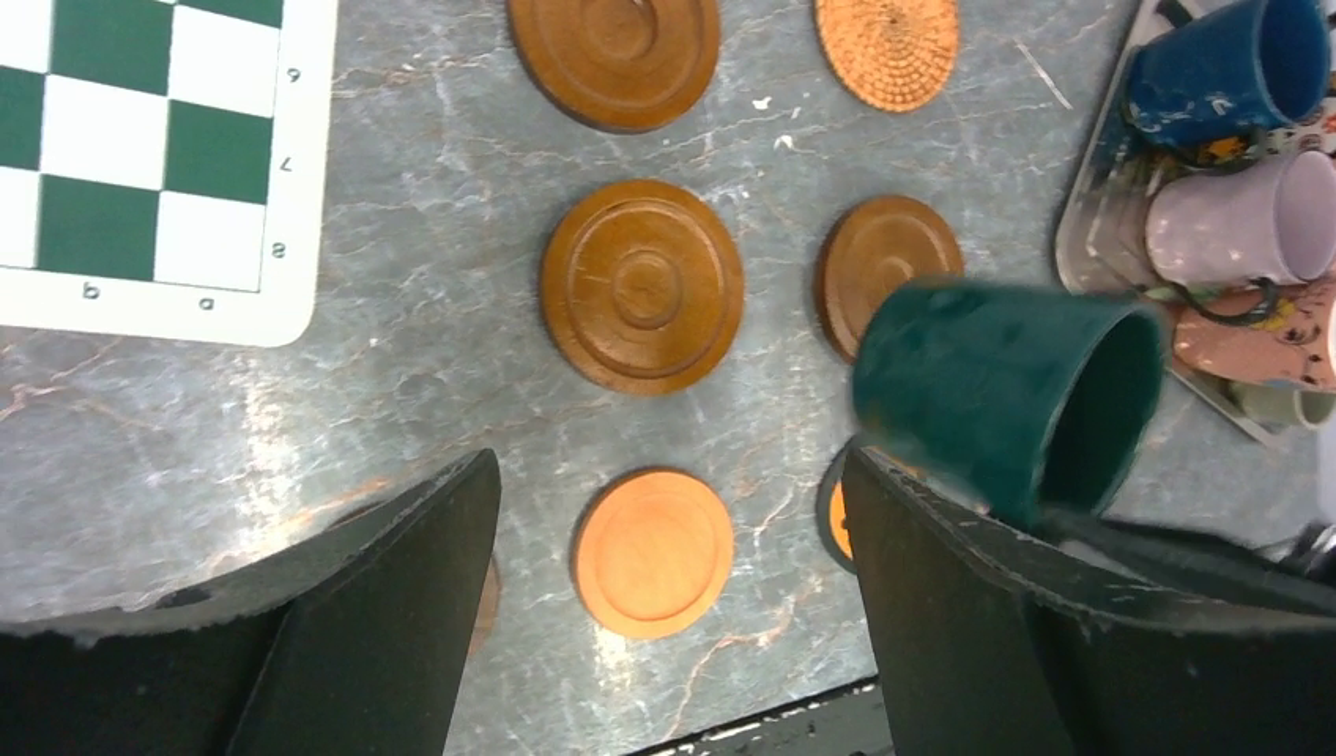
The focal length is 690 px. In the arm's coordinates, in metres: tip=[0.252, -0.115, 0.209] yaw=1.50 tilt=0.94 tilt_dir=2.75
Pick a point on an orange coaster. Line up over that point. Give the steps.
Orange coaster: pixel (656, 531)
Going straight down, the gripper lands at: (510, 415)
Error right in the image ≈ 0.076 m
Error up in the image ≈ -0.063 m
Image right, in the arm's axes = (cos(yaw), sin(yaw)) = (cos(1.50), sin(1.50)) = (0.071, 0.997)
Image up, in the arm's axes = (-sin(yaw), cos(yaw)) = (-0.997, 0.071)
Move = error right · image right + error up · image up = 0.076 · (0.071, 0.997) + (-0.063) · (-0.997, 0.071) = (0.068, 0.071) m
Target = tip + move = (0.252, -0.115) + (0.068, 0.071) = (0.320, -0.044) m
Distance to move = √(0.068² + 0.071²) = 0.098 m
Lined up before moving (within 0.02 m)? 0.098 ≥ 0.02, so no
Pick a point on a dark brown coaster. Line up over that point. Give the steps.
Dark brown coaster: pixel (619, 55)
Going straight down, the gripper lands at: (510, 415)
Error right in the image ≈ 0.052 m
Error up in the image ≈ 0.178 m
Image right, in the arm's axes = (cos(yaw), sin(yaw)) = (cos(1.50), sin(1.50)) = (0.071, 0.997)
Image up, in the arm's axes = (-sin(yaw), cos(yaw)) = (-0.997, 0.071)
Move = error right · image right + error up · image up = 0.052 · (0.071, 0.997) + 0.178 · (-0.997, 0.071) = (-0.174, 0.064) m
Target = tip + move = (0.252, -0.115) + (-0.174, 0.064) = (0.078, -0.051) m
Distance to move = √((-0.174)² + 0.064²) = 0.185 m
Lined up before moving (within 0.02 m)? 0.185 ≥ 0.02, so no
